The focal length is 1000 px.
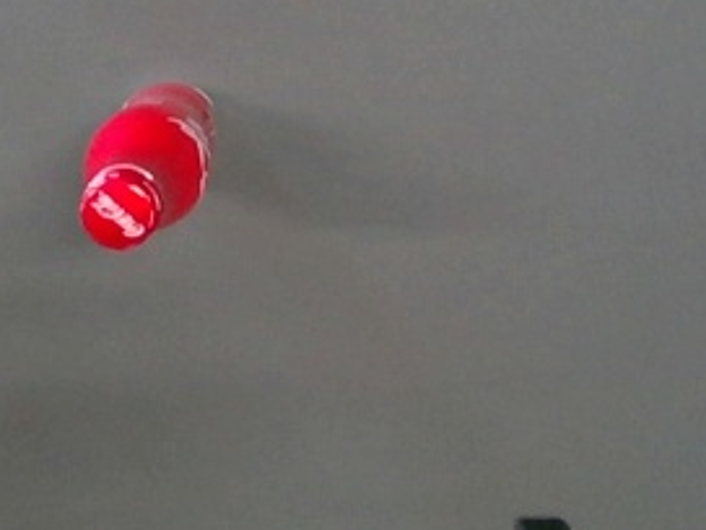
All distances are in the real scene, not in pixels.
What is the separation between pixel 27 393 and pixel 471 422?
0.816ft

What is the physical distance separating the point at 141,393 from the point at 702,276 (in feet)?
1.03

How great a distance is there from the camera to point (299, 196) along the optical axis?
530 millimetres

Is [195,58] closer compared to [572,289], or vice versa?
[195,58]

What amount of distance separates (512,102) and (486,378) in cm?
15.4

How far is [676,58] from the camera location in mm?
526

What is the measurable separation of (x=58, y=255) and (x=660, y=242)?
0.33 m

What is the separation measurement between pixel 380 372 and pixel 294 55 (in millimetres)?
181

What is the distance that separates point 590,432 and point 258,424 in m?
0.19

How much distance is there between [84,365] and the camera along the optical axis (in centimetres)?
54.8

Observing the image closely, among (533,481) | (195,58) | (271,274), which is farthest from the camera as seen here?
(533,481)

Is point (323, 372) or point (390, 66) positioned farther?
point (323, 372)

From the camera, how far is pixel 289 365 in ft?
1.83

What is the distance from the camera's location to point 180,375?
1.818ft

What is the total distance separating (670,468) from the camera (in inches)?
23.43

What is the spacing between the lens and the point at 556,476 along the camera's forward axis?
0.59 metres

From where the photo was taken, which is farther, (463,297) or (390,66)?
(463,297)

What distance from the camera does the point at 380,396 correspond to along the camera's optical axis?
0.57m

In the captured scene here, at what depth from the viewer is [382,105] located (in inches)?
20.46

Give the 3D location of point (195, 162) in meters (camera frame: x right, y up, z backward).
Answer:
(-0.065, 0.042, -0.407)

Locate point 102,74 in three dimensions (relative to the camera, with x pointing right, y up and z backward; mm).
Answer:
(-129, 99, -503)

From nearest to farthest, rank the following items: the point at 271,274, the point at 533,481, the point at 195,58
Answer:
1. the point at 195,58
2. the point at 271,274
3. the point at 533,481

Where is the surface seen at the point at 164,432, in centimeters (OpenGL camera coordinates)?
(-10.6, -9.4, -56.3)
